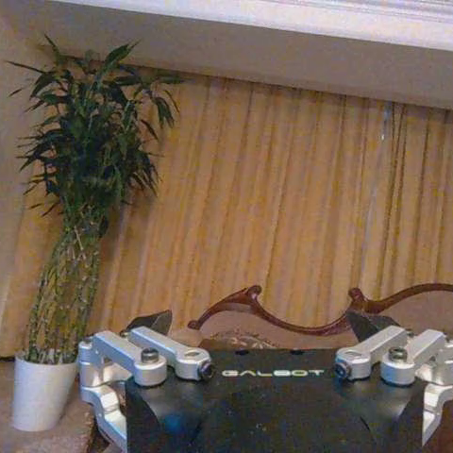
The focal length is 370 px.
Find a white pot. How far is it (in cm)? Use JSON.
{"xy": [42, 386], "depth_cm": 186.5}
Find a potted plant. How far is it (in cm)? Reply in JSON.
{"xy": [91, 156], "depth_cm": 196.7}
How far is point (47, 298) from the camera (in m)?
2.061
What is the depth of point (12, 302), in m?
2.652
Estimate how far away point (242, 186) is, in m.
2.689
